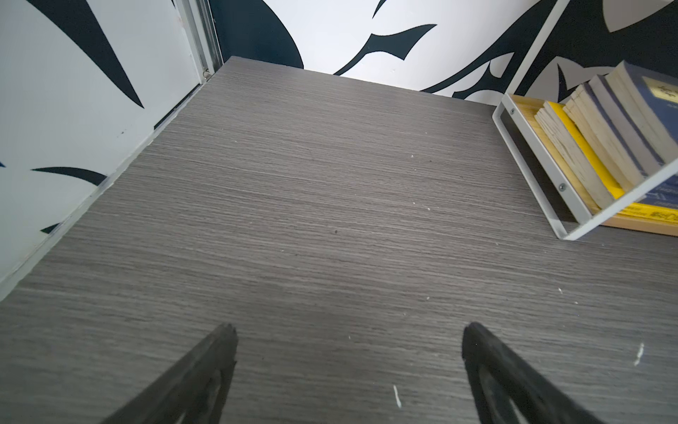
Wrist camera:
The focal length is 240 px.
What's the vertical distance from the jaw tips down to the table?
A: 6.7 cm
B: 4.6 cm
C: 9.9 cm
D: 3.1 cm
A
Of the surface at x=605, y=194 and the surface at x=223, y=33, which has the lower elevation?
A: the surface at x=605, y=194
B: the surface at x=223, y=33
B
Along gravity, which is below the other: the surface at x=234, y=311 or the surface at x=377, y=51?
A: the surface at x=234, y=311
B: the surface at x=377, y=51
A
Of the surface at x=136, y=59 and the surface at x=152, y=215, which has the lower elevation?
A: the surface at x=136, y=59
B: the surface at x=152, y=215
B
